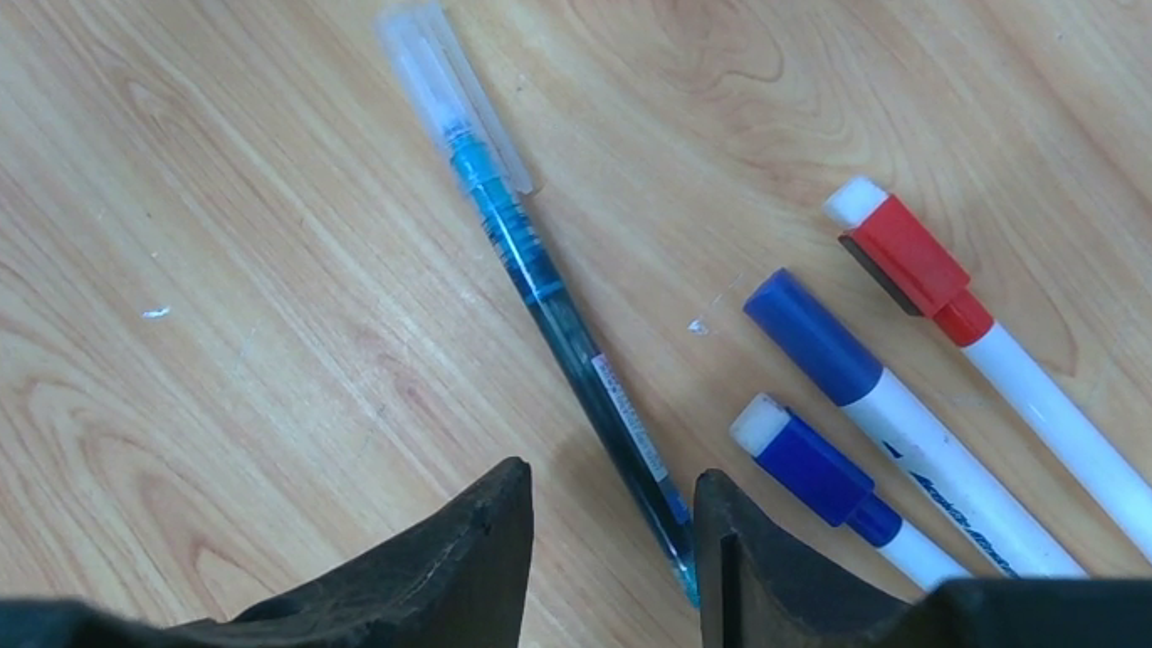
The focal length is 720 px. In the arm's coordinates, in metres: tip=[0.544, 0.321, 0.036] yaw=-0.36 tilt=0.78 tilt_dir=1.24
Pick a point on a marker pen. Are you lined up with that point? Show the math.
Marker pen: pixel (867, 391)
Going straight down, the gripper lands at: (613, 469)
Offset right in the image ≈ 0.052 m
Offset up in the image ≈ 0.018 m
Image right, in the arm's axes = (cos(yaw), sin(yaw)) = (cos(-0.36), sin(-0.36)) = (0.936, -0.352)
Image up, in the arm's axes = (-sin(yaw), cos(yaw)) = (0.352, 0.936)
Move = offset right × image right + offset up × image up = 0.052 × (0.936, -0.352) + 0.018 × (0.352, 0.936) = (0.055, -0.001) m
Goal = tip + move = (0.544, 0.321) + (0.055, -0.001) = (0.599, 0.320) m
Distance to move = √(0.055² + (-0.001)²) = 0.055 m
Lined up (within 0.02 m)? 0.055 ≥ 0.02, so no
